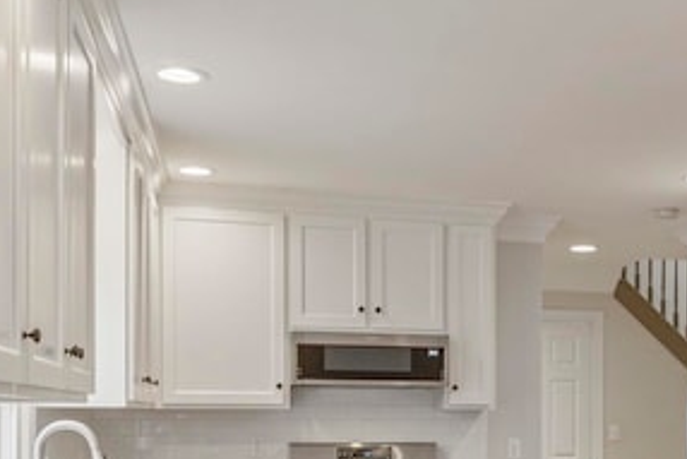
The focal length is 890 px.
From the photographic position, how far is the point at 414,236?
4592 mm

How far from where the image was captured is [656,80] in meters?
2.92

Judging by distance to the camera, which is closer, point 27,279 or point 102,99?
point 27,279

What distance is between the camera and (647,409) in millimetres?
6805

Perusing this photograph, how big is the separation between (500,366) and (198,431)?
1727 millimetres

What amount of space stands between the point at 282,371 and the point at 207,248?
2.29ft

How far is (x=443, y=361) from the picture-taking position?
4.50 m

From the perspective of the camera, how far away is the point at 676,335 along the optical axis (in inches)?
272

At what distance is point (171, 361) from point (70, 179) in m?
2.39

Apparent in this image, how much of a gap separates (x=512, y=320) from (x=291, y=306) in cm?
141

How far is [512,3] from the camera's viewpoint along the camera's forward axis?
238 centimetres

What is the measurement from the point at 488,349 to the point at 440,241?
2.01 feet

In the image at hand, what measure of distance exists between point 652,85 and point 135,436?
2934 millimetres

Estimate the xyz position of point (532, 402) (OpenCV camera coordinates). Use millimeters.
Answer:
(1077, 990, 5017)

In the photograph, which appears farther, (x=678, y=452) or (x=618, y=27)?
(x=678, y=452)

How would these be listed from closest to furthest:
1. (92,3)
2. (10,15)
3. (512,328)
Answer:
1. (10,15)
2. (92,3)
3. (512,328)

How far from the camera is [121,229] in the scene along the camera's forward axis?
310 centimetres

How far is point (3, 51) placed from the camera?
1.40m

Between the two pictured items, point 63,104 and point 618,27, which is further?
point 618,27

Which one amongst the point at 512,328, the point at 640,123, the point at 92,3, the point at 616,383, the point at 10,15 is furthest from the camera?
the point at 616,383

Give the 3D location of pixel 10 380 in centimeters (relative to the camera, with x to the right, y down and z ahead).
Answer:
(-52, 24, 138)

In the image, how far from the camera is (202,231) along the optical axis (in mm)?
4363

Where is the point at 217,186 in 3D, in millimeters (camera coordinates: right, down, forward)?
(-614, -204, 4391)
